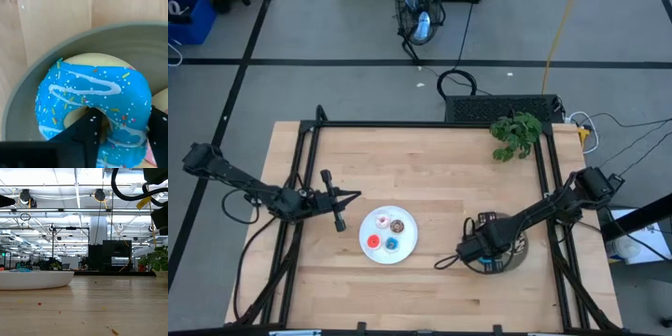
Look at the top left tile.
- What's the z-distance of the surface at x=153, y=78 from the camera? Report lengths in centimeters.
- 11.6cm
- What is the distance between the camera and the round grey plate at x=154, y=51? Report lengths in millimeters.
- 110mm
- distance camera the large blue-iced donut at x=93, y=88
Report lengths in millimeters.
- 85mm
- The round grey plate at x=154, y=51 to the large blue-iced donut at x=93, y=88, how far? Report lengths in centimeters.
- 6.1cm
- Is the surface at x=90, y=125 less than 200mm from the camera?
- Yes
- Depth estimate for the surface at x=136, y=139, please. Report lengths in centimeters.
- 8.8cm
